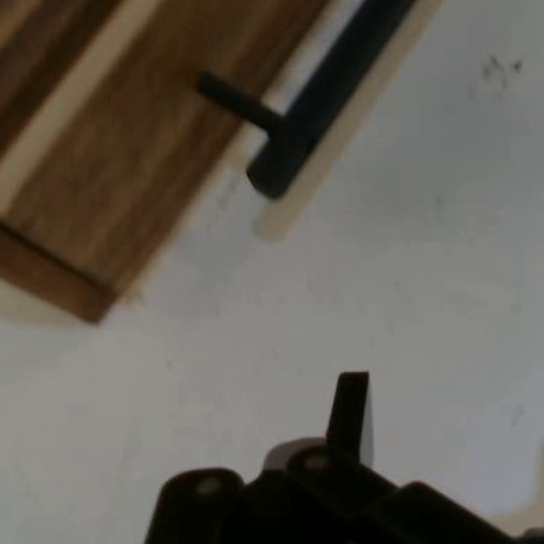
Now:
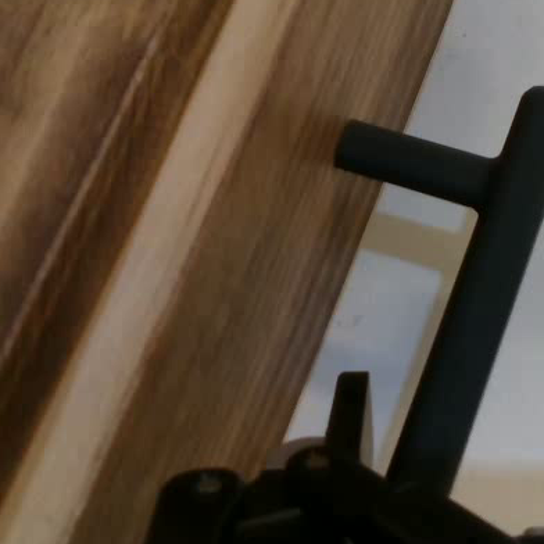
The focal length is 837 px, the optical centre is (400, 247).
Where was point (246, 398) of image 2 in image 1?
out of view
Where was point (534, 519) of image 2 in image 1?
[429, 132]
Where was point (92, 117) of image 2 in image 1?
out of view
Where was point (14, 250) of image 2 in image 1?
out of view
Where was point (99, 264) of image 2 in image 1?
out of view
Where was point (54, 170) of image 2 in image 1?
out of view
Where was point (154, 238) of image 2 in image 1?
out of view
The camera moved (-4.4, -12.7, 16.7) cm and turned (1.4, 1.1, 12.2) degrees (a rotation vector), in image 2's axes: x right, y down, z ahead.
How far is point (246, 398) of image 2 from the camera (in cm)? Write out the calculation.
In image 1: out of view, so can't triangulate
Depth ≈ 21.1 cm
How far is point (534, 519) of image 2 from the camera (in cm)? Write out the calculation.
In image 1: (429, 132)
Lens distortion: small
Corrected for the turn = (429, 132) rotated by (-1.4, -1.1, -12.2) degrees = (390, 151)
Disparity in y = 151 - 519 = -368 px
Pixels from centre = 151 - 247 = -96 px
Depth = (focal length · move down - pixels from centre · move ahead) / disparity = (837 · (-12.7) - (-96) · 16.7) / (-368) = (-10629.9 - (-1603.2)) / (-368) = -9026.7 / (-368) = 24.5 cm
